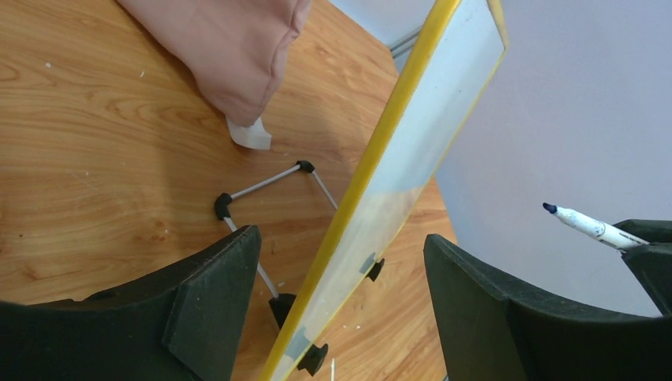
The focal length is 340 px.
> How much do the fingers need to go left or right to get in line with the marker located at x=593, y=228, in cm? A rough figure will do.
12 centimeters to the right
